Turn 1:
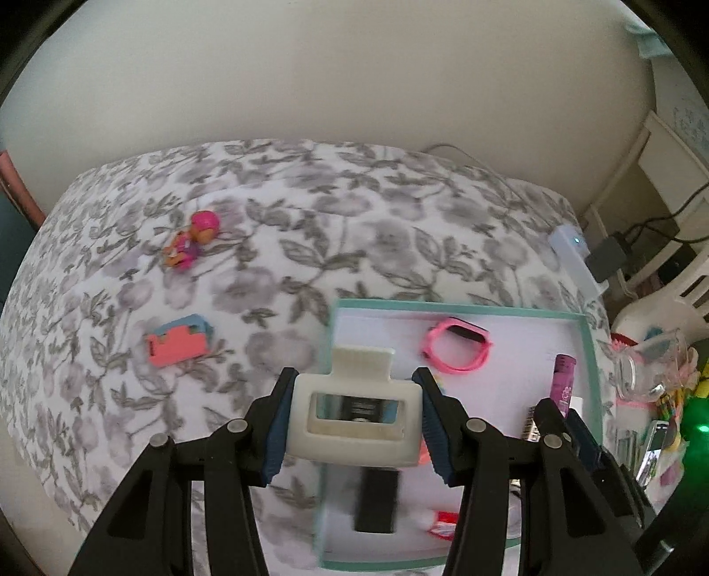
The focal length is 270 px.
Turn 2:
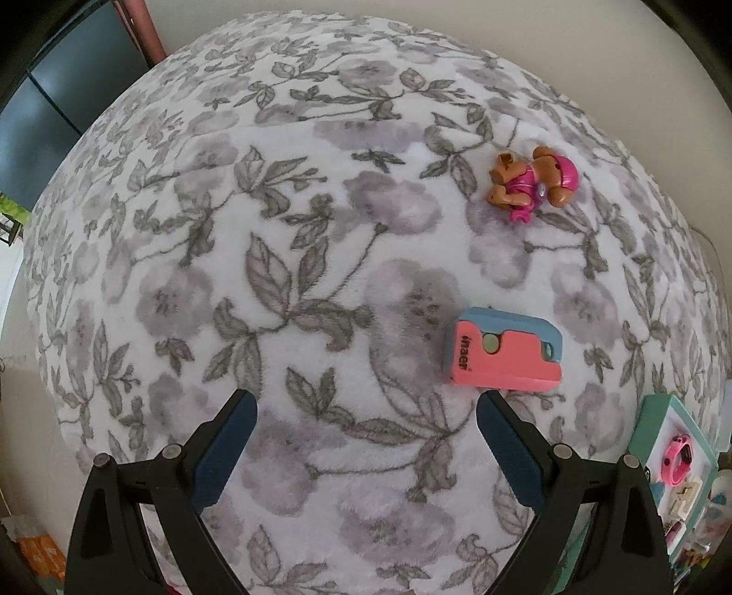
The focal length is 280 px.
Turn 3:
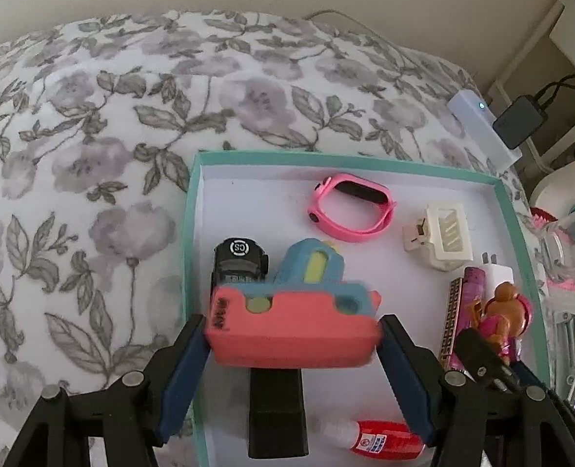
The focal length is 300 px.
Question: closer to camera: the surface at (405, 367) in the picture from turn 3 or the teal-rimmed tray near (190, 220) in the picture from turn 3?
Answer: The surface at (405, 367) in the picture from turn 3

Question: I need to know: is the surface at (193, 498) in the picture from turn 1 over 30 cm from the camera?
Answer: No

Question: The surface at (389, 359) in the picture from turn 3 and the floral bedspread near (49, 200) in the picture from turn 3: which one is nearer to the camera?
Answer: The surface at (389, 359) in the picture from turn 3

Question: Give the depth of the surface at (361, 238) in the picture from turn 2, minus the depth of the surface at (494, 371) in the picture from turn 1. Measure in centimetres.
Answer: -6.9 cm

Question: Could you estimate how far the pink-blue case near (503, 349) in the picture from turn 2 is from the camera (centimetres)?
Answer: 13.4 cm

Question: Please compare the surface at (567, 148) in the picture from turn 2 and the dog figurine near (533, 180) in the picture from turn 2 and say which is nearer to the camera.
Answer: The dog figurine near (533, 180) in the picture from turn 2

